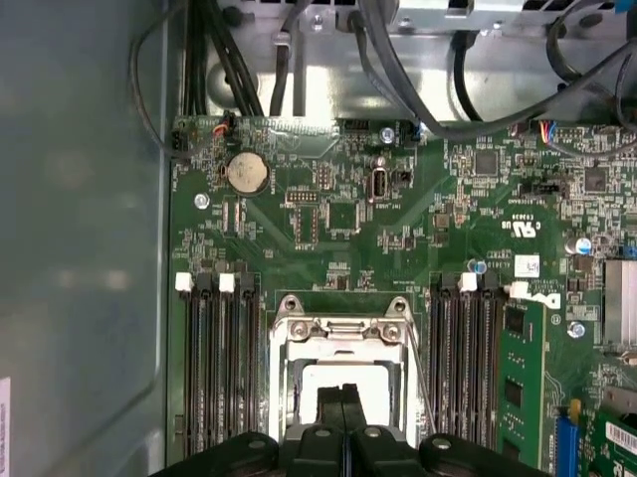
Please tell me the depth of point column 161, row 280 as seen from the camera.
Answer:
19.6 cm
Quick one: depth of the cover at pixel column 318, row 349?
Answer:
19.5 cm
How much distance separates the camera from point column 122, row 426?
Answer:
16.0 cm
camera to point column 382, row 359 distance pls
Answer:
19.5 cm
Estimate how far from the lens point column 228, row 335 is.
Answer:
19.9 cm
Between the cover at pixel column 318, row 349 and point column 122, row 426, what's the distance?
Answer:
9.1 cm
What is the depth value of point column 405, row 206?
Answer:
20.3 cm
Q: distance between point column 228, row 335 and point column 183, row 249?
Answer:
4.9 cm
